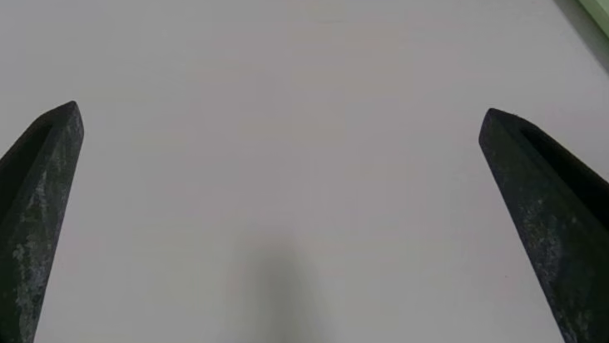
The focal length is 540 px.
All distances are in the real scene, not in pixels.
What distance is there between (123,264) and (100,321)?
0.02 m

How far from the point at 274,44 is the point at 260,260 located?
0.14m

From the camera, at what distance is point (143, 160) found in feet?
0.76

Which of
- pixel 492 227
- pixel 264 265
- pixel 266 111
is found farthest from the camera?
pixel 266 111

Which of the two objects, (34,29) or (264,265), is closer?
(264,265)

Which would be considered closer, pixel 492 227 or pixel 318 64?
pixel 492 227

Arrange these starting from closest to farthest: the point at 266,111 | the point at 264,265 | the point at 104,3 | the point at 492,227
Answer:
the point at 264,265 → the point at 492,227 → the point at 266,111 → the point at 104,3

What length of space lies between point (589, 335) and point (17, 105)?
247 millimetres

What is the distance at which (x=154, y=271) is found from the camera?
19.5 centimetres

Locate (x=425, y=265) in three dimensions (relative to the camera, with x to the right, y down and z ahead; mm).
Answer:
(44, 35, 208)

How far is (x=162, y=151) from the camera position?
23.4cm

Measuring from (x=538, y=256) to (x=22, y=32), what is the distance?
0.29 metres

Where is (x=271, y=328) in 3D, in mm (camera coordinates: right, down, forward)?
(-12, 53, 186)

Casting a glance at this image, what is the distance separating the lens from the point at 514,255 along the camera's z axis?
21.6 centimetres

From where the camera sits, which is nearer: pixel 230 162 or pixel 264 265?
pixel 264 265

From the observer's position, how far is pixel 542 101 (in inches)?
10.97

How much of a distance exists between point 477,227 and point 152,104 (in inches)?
6.09

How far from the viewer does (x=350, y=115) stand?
0.26m

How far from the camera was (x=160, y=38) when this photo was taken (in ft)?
0.95

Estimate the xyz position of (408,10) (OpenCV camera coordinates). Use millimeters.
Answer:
(62, -97, 328)

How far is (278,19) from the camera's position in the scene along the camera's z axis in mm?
312

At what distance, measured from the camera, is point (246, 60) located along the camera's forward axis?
28.3 cm

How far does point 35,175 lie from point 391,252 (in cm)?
14.8
